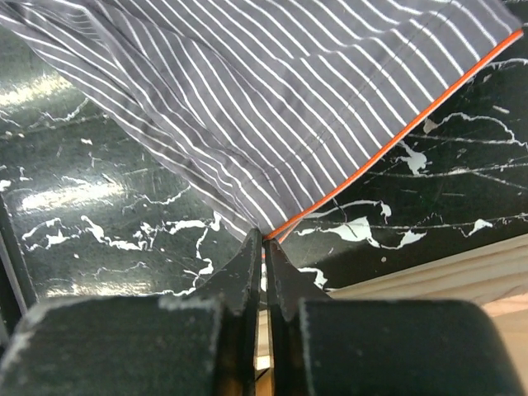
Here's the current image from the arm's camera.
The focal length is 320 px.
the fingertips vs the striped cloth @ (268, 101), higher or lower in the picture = lower
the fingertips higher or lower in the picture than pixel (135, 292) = higher
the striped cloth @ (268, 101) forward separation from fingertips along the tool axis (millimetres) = 66
